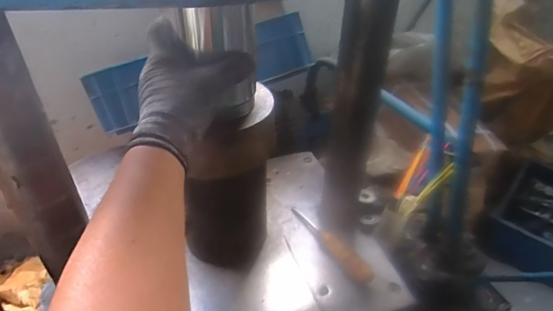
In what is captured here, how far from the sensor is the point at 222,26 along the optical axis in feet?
1.297

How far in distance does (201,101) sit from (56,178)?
0.656ft

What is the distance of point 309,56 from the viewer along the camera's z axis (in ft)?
2.478

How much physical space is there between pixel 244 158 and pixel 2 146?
0.784 ft

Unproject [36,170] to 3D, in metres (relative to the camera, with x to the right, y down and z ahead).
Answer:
(-0.246, 0.015, 0.402)

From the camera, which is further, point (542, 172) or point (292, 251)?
point (542, 172)

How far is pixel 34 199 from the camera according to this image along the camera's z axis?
0.411 metres

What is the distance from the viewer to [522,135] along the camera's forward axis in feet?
3.560

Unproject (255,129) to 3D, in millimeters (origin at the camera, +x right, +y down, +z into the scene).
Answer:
(-25, -31, 444)

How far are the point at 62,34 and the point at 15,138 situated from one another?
582 mm

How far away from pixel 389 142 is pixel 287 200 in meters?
0.322

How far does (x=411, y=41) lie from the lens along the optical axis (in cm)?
107.6

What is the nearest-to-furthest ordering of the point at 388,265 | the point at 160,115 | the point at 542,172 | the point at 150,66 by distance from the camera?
the point at 160,115 < the point at 150,66 < the point at 388,265 < the point at 542,172

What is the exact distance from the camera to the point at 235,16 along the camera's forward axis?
394mm

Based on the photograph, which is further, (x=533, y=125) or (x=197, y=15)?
(x=533, y=125)

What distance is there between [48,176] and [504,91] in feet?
3.617

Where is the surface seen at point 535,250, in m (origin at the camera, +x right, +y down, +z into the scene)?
(0.711, 0.260, 0.986)

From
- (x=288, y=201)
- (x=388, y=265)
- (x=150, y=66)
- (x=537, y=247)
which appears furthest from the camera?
(x=537, y=247)

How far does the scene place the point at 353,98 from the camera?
0.489 m

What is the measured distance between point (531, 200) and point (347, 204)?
33.71 inches

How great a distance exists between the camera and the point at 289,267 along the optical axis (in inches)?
22.83

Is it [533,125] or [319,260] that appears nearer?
[319,260]

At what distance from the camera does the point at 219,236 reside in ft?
1.771
